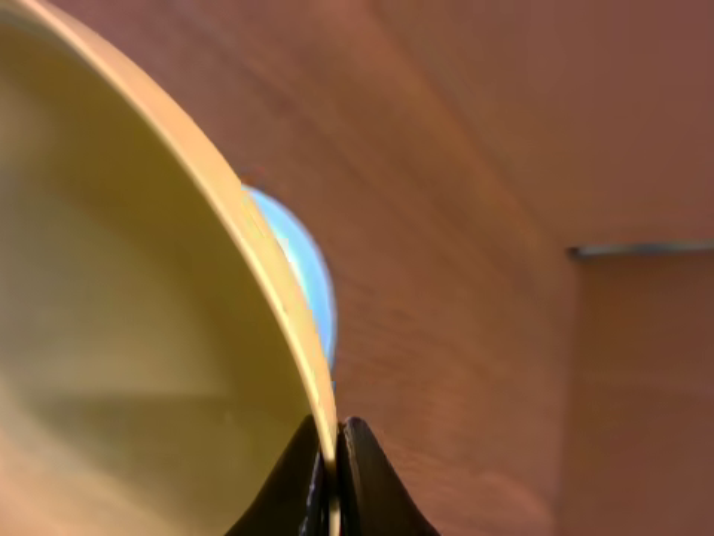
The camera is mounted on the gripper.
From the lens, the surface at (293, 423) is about 0.107 meters away.
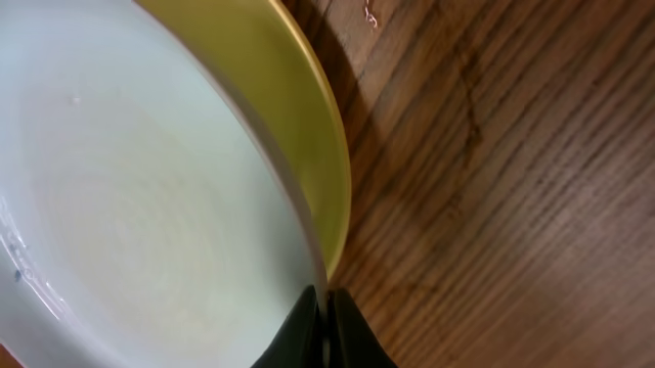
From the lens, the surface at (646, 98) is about 0.104 meters away.
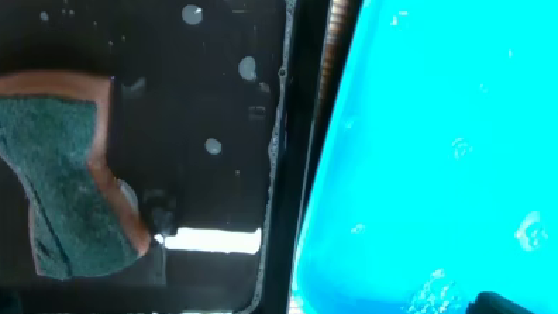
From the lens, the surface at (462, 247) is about 0.273 meters away.
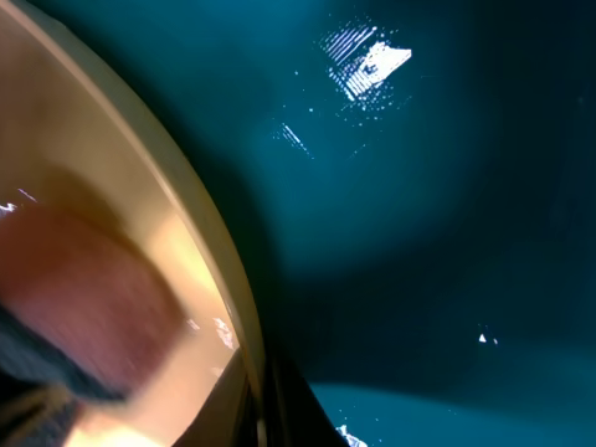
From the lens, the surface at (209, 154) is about 0.080 meters away.
